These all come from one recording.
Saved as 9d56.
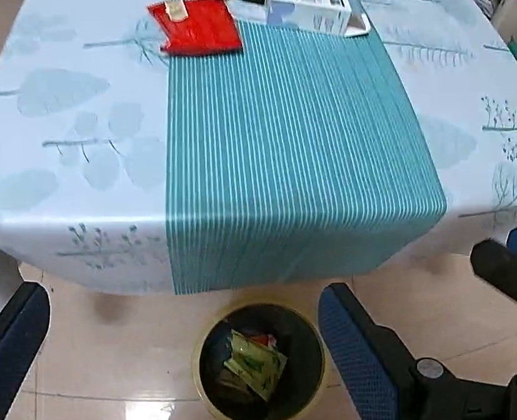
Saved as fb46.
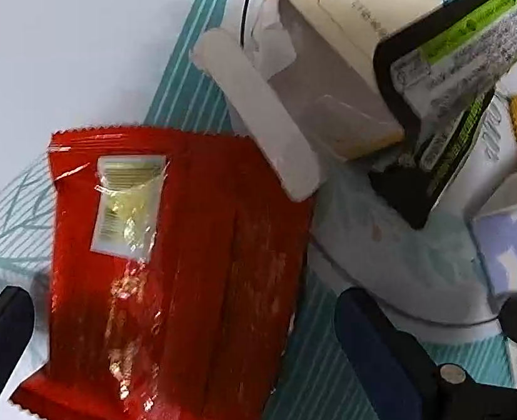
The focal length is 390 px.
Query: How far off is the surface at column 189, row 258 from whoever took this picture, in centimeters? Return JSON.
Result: {"result_cm": 10.3}
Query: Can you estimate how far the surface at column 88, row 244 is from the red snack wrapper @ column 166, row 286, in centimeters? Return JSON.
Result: {"result_cm": 2.5}
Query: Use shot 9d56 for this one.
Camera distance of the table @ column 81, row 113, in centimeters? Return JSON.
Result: {"result_cm": 28.5}
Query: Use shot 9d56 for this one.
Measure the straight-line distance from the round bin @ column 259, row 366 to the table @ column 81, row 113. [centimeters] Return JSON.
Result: {"result_cm": 65.3}
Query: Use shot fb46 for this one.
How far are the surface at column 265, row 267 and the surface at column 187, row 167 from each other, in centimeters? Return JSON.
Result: {"result_cm": 3.6}
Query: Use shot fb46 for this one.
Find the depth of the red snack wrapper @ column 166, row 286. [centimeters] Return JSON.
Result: {"result_cm": 10.1}
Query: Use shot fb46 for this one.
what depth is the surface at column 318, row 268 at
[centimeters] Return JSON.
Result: {"result_cm": 12.2}
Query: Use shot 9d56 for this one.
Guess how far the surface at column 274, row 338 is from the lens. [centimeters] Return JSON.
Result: {"result_cm": 82.9}
